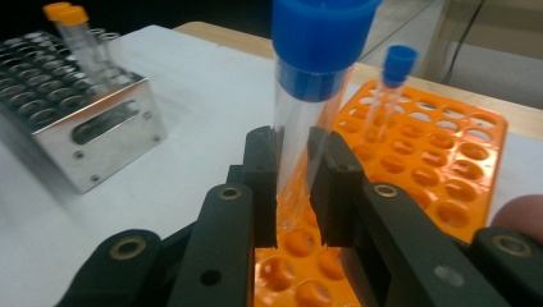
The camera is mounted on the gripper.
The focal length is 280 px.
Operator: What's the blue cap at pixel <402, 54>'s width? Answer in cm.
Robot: 1.4 cm.
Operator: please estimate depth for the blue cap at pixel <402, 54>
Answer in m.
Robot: 0.152 m.
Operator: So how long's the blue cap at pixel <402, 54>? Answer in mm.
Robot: 23 mm.
